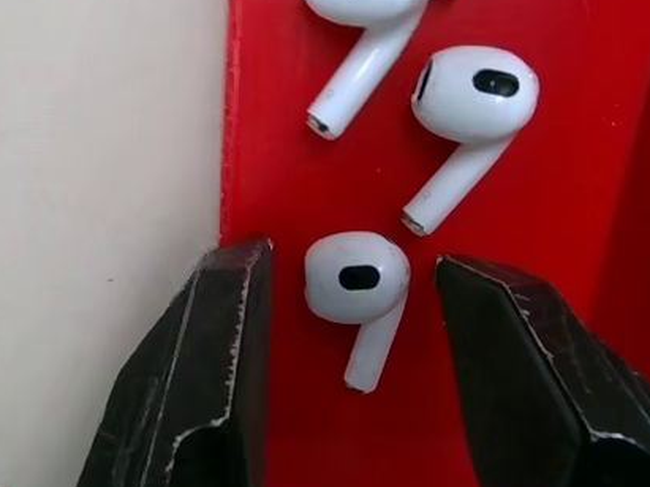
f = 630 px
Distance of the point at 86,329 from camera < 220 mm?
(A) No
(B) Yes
B
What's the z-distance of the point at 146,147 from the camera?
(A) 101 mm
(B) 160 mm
A
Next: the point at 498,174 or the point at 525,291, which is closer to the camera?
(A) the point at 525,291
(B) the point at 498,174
A
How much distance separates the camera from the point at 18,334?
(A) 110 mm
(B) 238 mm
A
